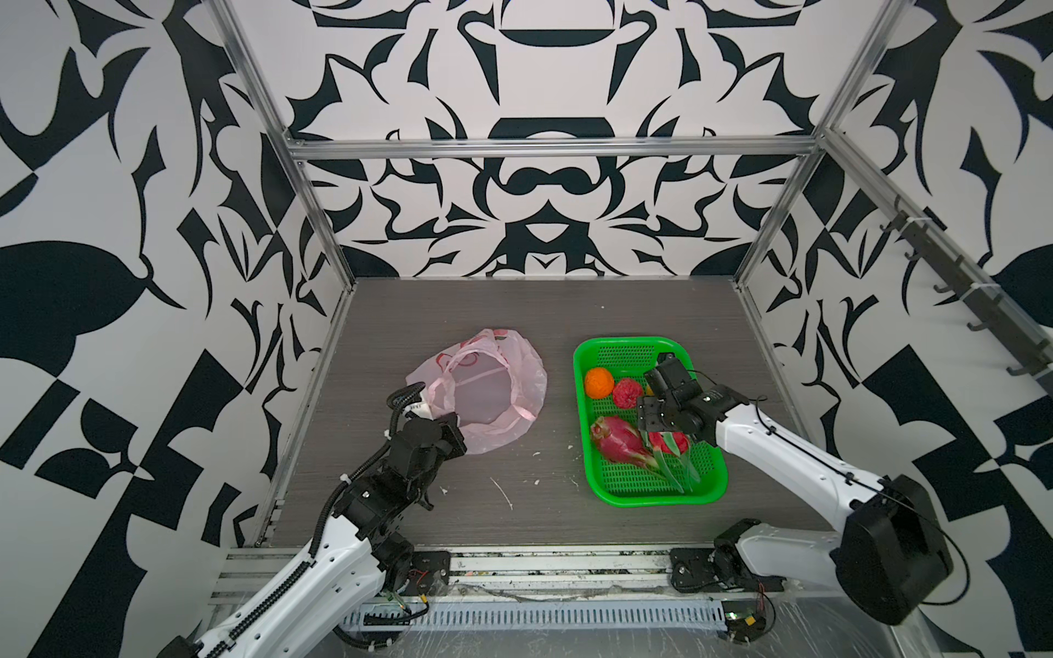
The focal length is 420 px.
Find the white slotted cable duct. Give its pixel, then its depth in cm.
(655, 614), 71.7 cm
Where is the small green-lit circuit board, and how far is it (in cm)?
(745, 621), 71.4 cm
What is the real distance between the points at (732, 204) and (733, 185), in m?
0.061
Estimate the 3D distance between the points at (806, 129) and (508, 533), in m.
1.094
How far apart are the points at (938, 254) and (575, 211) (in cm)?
72.2
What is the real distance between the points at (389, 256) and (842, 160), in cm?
113.3
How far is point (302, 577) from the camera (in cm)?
48.2
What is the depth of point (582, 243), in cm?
120.1
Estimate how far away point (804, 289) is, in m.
1.018
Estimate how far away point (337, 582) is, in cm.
58.5
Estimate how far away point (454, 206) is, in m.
1.105
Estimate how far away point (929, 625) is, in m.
0.703
